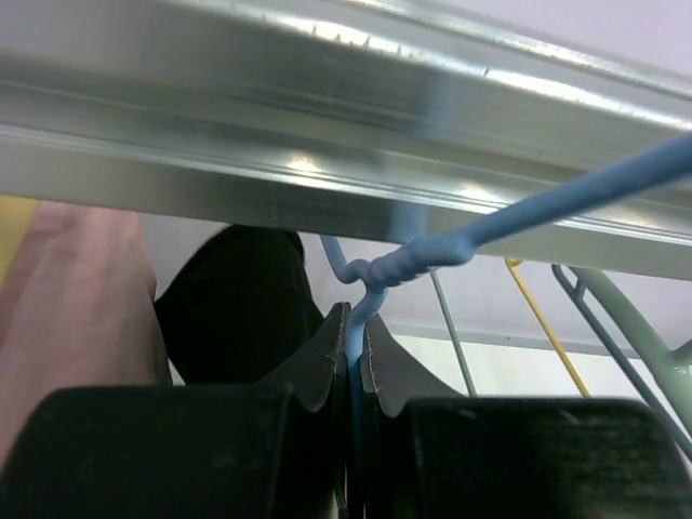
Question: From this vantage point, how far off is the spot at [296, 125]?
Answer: It's 7.5 centimetres away.

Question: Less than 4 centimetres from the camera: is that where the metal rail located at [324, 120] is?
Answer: no

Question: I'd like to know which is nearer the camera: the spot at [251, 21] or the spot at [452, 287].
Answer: The spot at [251, 21] is closer to the camera.

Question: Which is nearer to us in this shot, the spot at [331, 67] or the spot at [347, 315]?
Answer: The spot at [331, 67] is the nearer one.

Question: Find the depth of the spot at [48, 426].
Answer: 3.3 centimetres.

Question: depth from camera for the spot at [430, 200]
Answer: I'd estimate 8.4 centimetres.

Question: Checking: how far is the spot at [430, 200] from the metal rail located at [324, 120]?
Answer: Approximately 2.6 centimetres.

